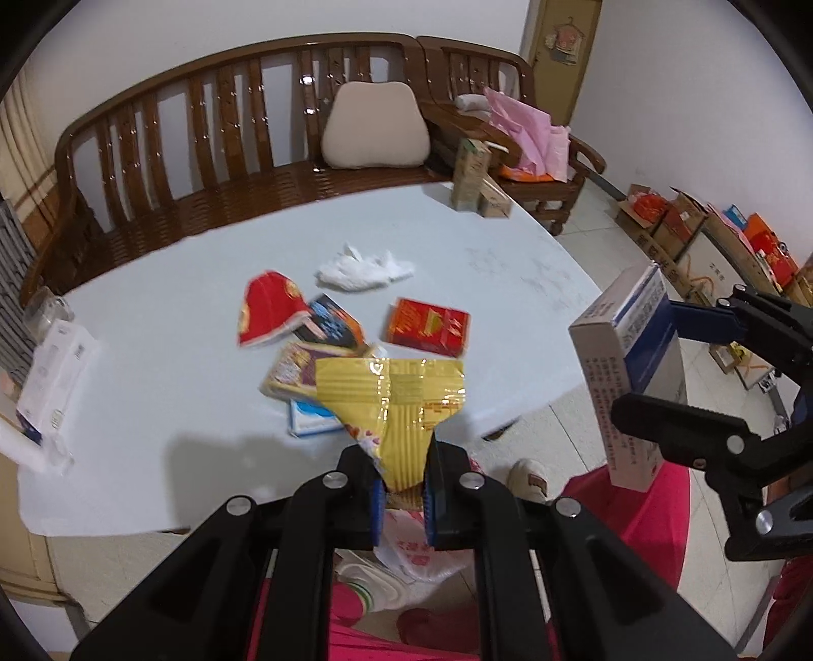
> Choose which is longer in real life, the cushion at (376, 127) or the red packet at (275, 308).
The cushion
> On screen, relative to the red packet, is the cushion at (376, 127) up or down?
Up
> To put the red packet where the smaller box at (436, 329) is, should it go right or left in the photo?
Right
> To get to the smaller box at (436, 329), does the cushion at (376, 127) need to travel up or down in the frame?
Down
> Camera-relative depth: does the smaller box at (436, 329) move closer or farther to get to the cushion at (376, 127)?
Farther
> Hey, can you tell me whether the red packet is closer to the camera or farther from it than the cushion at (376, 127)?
Closer
